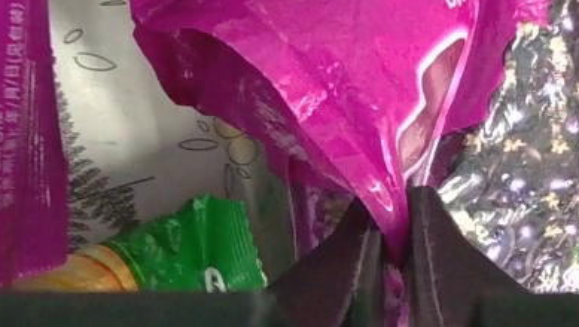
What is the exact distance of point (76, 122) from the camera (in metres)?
0.174

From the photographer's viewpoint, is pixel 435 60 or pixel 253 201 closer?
pixel 435 60

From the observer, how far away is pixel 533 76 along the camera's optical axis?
0.145m

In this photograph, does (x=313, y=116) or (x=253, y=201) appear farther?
(x=253, y=201)

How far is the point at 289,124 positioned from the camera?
11.7cm

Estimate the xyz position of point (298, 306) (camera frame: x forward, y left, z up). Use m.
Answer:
(0.081, -0.001, -0.017)

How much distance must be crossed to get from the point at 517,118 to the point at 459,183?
0.022 meters

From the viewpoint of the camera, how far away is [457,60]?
0.134 m

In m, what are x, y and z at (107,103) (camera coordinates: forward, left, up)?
(0.177, 0.046, 0.016)

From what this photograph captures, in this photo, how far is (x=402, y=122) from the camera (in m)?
0.122

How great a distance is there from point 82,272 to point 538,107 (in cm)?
11.4

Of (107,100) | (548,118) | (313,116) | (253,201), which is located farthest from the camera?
(253,201)

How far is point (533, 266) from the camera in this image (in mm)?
162

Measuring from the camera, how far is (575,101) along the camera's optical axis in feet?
0.501

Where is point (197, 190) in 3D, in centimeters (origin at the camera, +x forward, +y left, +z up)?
(19.1, 2.5, -0.7)

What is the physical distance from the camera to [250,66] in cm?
11.7

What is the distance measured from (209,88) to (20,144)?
33 mm

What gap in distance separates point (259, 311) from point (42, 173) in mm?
107

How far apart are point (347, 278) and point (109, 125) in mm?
107

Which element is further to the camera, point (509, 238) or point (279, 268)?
point (279, 268)

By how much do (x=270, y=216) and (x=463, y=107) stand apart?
8.2 cm

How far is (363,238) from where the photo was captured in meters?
0.107

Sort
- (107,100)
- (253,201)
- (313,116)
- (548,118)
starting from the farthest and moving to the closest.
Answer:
(253,201) → (107,100) → (548,118) → (313,116)
